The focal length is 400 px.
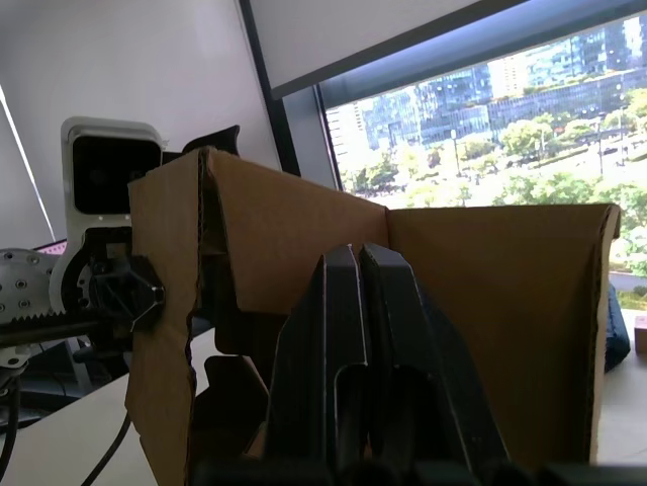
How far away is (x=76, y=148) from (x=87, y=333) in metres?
0.086

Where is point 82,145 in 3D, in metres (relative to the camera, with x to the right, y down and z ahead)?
(-0.116, -0.047, 0.184)

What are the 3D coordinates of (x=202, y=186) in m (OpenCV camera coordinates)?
(-0.028, -0.013, 0.089)

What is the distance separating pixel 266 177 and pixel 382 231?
0.050 m

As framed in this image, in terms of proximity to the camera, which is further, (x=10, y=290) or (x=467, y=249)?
(x=10, y=290)

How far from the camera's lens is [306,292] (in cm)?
7.6

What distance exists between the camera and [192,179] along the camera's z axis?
0.294 feet

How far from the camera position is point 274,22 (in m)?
0.886

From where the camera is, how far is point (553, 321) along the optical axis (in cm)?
8.8

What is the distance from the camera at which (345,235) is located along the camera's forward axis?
12.1 cm

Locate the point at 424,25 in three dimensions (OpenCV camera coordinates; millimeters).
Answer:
(173, -392, 699)

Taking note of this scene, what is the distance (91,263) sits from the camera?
190 mm

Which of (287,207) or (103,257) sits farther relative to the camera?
(103,257)

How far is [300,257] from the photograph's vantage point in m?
0.107

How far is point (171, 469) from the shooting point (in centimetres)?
10.6

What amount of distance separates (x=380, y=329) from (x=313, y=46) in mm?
907

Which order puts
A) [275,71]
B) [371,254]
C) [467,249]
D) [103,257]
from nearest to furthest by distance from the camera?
1. [371,254]
2. [467,249]
3. [103,257]
4. [275,71]

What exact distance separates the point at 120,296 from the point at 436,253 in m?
0.116

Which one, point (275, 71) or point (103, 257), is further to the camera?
point (275, 71)

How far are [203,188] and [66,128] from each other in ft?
0.454

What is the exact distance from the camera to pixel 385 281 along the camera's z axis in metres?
0.073

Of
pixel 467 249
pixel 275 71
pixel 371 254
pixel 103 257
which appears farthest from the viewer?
pixel 275 71

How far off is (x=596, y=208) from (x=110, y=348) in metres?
0.193
